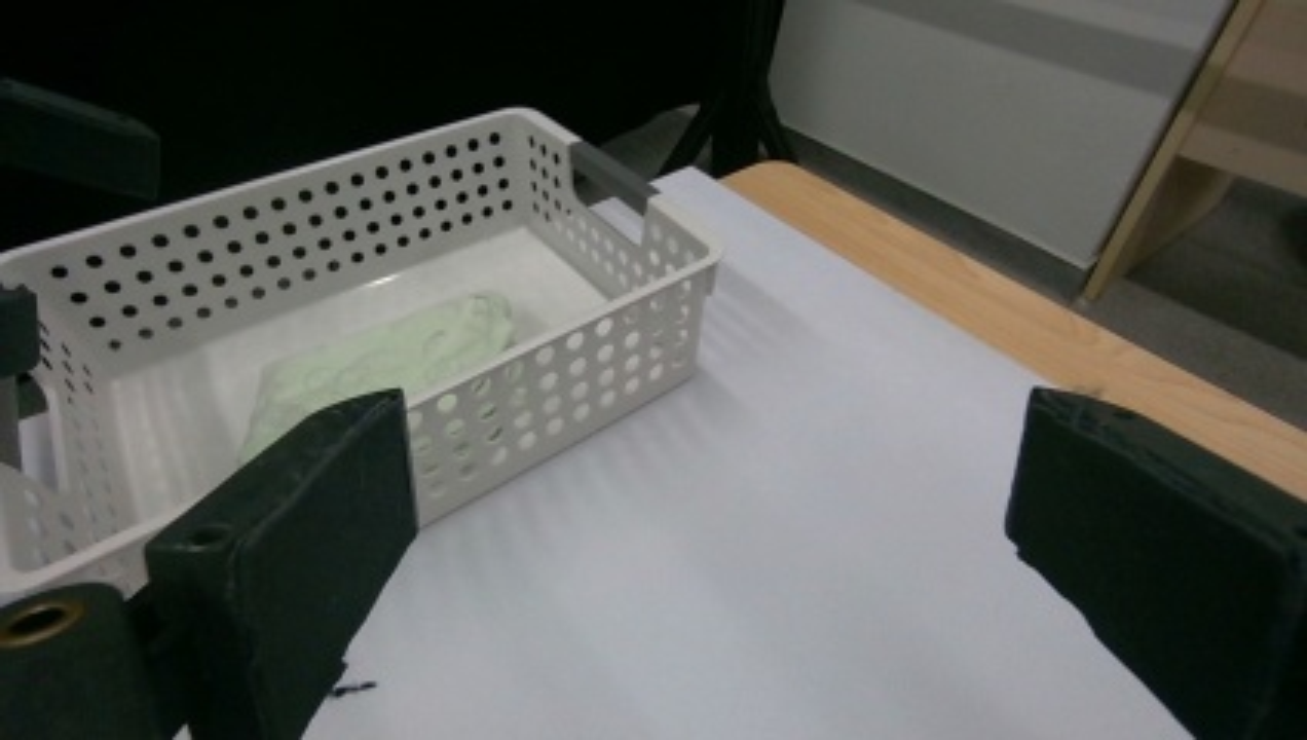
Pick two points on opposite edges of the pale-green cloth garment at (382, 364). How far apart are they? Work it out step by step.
Real span: about 13.0 cm
Edge pixels: (253, 414), (510, 316)
Apparent span = sqrt((510 - 253)^2 + (414 - 316)^2) = 275 px
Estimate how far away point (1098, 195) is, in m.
1.23
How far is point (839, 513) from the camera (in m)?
0.30
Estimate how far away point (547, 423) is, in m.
0.31
